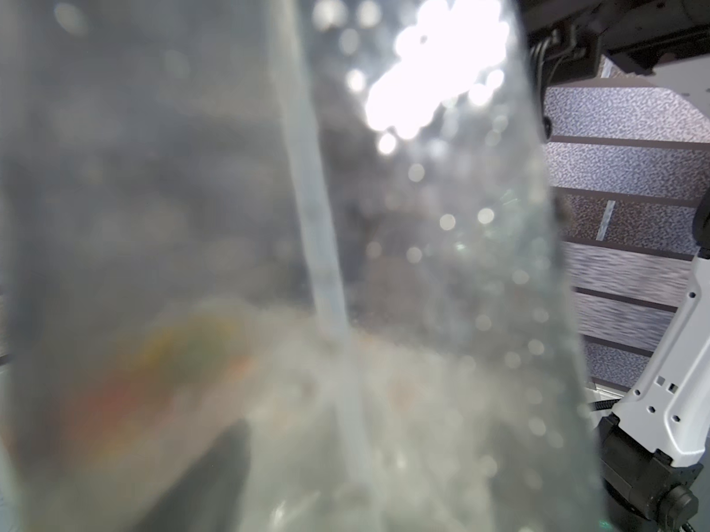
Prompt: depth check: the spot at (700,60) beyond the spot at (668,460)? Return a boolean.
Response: false

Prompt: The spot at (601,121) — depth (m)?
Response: About 0.505 m from the camera.

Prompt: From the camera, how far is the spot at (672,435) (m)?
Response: I'd estimate 0.281 m.

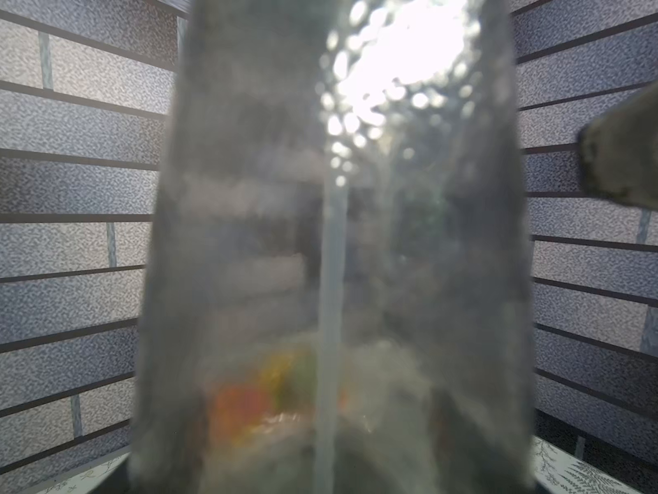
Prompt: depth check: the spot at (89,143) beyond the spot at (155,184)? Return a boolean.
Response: false

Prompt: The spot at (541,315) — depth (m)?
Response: About 0.616 m from the camera.

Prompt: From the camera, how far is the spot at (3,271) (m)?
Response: I'd estimate 0.373 m.

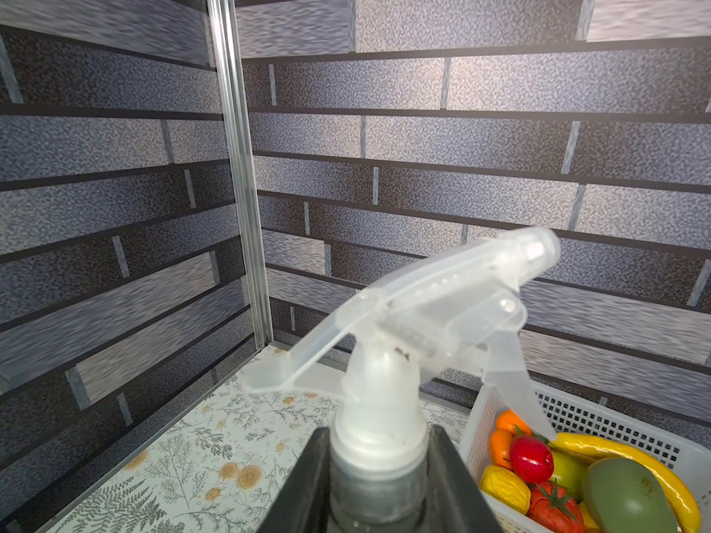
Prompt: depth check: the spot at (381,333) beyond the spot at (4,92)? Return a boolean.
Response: false

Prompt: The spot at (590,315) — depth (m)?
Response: About 0.523 m from the camera.

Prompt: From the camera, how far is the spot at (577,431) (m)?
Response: I'd estimate 0.542 m.

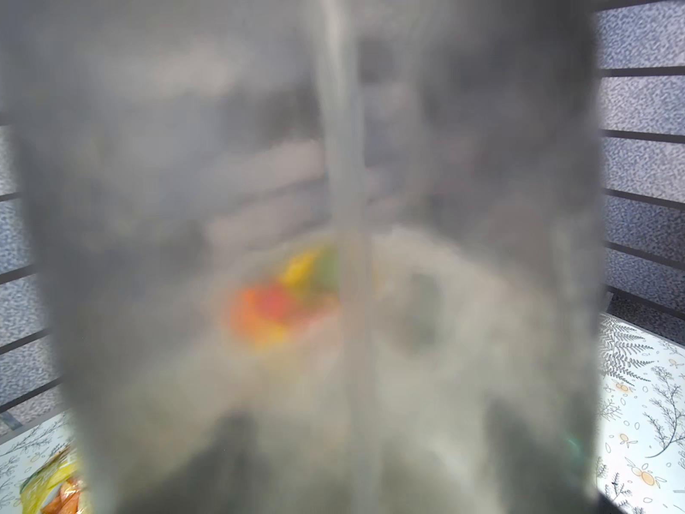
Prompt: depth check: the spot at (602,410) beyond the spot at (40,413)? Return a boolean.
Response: false

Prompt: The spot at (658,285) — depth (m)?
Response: About 0.460 m from the camera.

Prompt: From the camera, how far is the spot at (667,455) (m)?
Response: I'd estimate 0.306 m.

